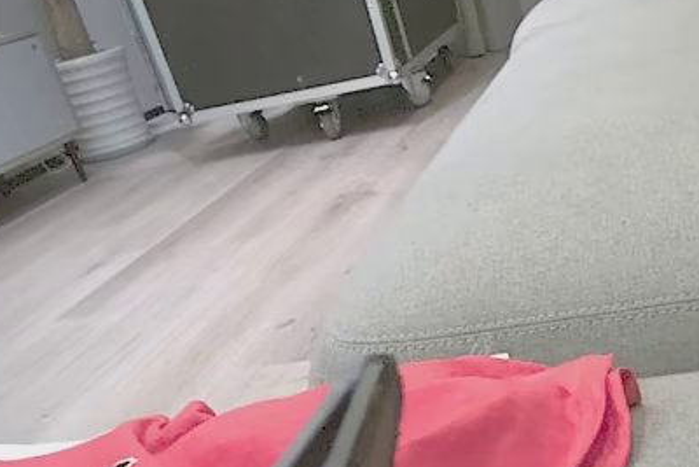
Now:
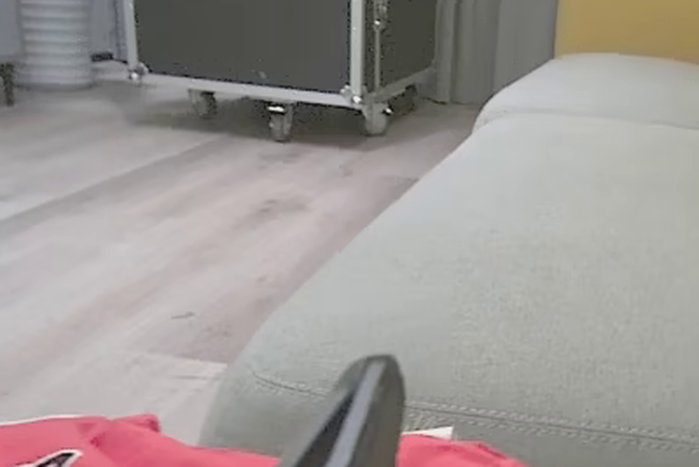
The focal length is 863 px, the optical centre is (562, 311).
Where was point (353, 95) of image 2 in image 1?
[389, 71]
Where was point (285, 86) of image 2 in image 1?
[324, 83]
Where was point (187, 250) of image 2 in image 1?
[275, 263]
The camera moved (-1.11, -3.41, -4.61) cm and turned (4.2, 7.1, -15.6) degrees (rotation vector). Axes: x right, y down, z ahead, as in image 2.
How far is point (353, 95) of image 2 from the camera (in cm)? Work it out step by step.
In image 1: (389, 71)
Lens distortion: small
With the camera's turn undone = (389, 71) rotated by (-4.2, -7.1, 15.6) degrees = (344, 79)
Shift in y = 79 − 95 = -16 px
Pixels from centre = 79 − 311 = -232 px
Depth = (focal length × move down − pixels from centre × move ahead) / shift = (863 × (-3.41) − (-232) × (-4.61)) / (-16) = (-2942.83 − 1069.52) / (-16) = -4012.35 / (-16) = 250.8 cm
